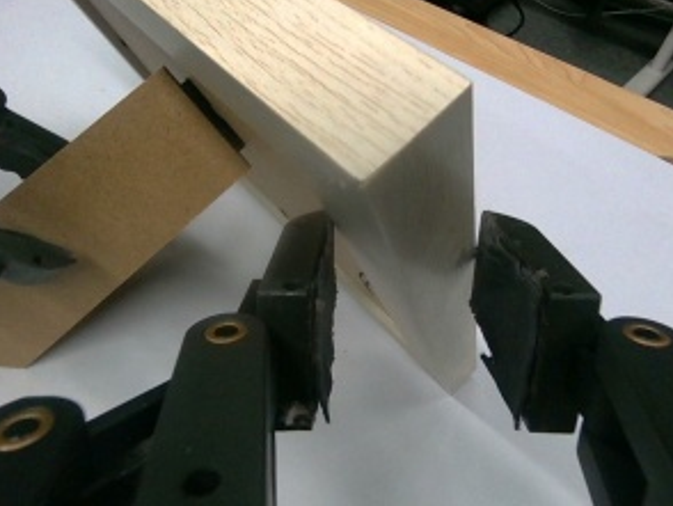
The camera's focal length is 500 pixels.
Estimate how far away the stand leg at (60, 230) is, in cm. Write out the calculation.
Actual span: about 5.1 cm
Endpoints: (22, 184), (111, 292)
Apparent span = sqrt((111 - 22)^2 + (292 - 184)^2) = 140 px
Distance = focal length * actual span / apparent span = 500 * 5.1 / 140 = 18.2 cm
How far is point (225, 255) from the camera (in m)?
0.276
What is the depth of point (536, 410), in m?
0.079
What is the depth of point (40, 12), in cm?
43.0
